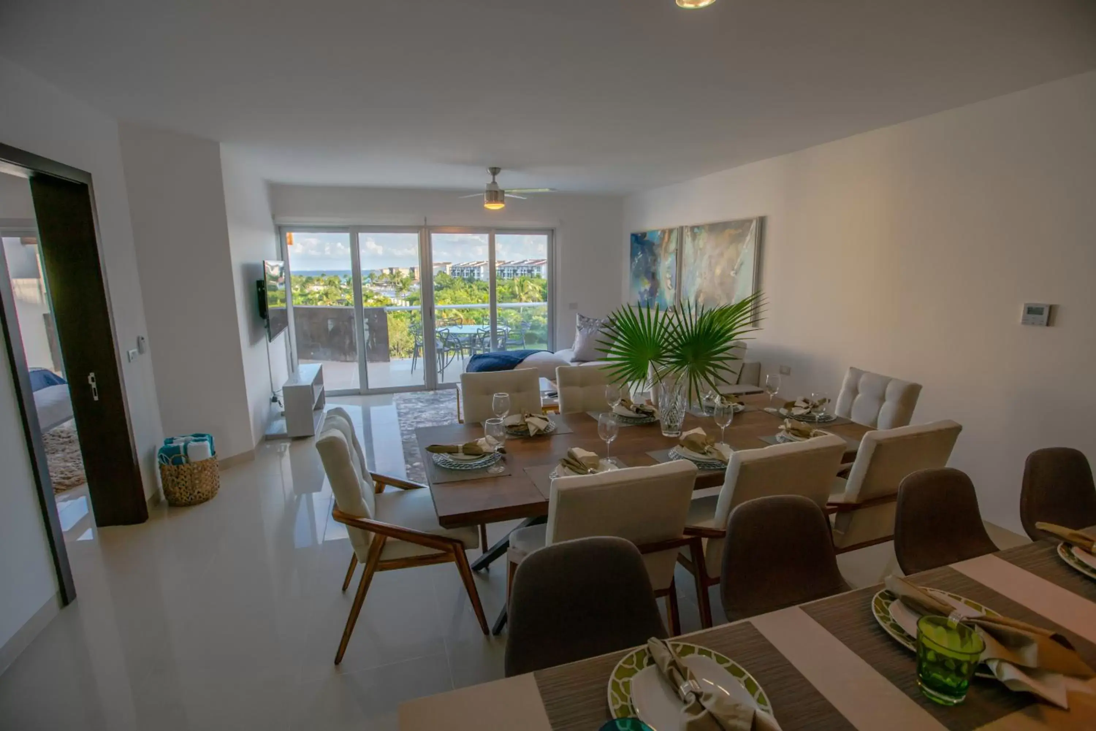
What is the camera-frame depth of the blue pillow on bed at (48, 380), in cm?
504.7
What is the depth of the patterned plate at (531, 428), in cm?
260.8
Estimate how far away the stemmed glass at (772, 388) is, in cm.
283.8
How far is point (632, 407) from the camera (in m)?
2.895
